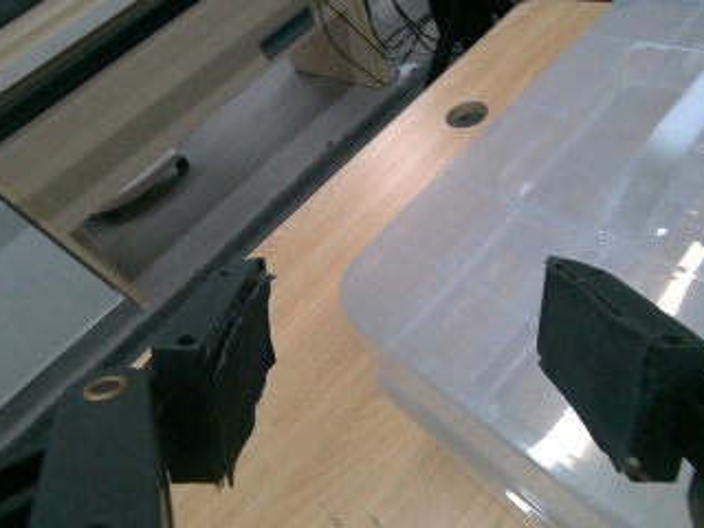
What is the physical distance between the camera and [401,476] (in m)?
0.335

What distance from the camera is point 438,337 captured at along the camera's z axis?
191 millimetres

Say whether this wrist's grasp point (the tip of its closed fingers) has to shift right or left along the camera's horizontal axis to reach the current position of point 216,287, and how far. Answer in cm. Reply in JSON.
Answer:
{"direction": "left", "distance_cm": 3.6}

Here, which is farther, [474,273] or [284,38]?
[284,38]

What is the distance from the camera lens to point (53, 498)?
0.050 meters

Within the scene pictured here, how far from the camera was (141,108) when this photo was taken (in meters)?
1.318

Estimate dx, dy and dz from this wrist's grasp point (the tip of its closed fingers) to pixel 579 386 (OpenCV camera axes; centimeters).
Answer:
(3.1, 1.5, -2.7)

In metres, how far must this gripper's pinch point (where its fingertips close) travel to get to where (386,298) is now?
0.095

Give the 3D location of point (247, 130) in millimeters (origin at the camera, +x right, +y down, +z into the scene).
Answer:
(-432, -550, 1974)

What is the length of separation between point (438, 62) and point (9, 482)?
1.653 m

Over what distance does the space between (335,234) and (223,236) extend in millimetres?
1169

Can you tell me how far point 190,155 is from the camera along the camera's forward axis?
2.024 m

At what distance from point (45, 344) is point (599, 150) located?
1536mm

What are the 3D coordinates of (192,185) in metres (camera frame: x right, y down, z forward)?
(-0.624, -0.306, 1.870)

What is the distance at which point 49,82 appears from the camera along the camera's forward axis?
0.875 meters

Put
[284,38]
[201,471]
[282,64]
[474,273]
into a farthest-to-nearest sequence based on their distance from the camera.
[282,64] > [284,38] > [474,273] > [201,471]

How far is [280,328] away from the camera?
1.494 feet

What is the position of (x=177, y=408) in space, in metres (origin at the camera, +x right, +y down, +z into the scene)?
(-0.026, 0.022, 0.071)

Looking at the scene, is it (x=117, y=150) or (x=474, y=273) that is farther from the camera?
(x=117, y=150)

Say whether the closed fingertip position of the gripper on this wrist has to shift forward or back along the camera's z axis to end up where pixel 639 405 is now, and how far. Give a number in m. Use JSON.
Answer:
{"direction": "back", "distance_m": 0.043}

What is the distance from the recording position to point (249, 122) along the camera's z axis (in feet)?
6.629

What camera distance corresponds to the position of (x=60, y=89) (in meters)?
0.890

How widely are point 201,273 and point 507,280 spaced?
56.58 inches

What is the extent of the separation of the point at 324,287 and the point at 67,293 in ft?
3.851

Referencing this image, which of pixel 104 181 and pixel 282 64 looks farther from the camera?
pixel 282 64

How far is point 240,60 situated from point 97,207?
606 millimetres

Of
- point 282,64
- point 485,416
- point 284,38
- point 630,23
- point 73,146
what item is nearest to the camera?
point 485,416
